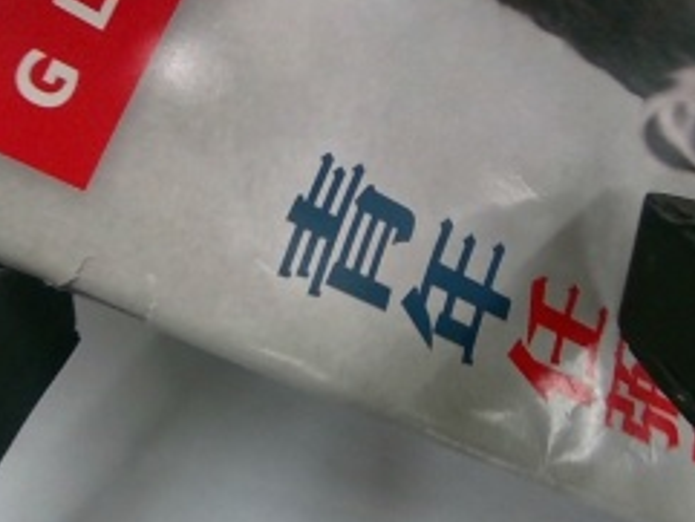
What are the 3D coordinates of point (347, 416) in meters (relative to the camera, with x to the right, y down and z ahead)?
(0.000, 0.031, 0.129)

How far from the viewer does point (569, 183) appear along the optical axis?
0.087 m

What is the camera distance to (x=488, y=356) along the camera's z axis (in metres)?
0.084

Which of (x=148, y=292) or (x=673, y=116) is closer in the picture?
(x=148, y=292)

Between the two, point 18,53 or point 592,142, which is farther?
point 592,142

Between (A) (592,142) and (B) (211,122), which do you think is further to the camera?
(A) (592,142)

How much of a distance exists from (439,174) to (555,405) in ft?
0.118

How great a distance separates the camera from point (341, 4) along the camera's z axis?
0.234 ft

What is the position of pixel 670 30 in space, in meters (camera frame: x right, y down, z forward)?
(0.046, -0.033, 0.091)

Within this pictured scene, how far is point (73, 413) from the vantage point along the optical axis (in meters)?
0.118

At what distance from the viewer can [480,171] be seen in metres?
0.081

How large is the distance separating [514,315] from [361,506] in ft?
0.196

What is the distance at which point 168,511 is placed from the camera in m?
0.116

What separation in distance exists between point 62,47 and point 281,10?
24 mm

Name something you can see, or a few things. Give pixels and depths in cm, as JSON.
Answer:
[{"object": "magazine", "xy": [376, 171], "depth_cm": 7.5}]

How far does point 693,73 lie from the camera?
0.094 metres

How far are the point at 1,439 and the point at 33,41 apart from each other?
0.145 ft

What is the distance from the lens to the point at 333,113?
7.2 centimetres
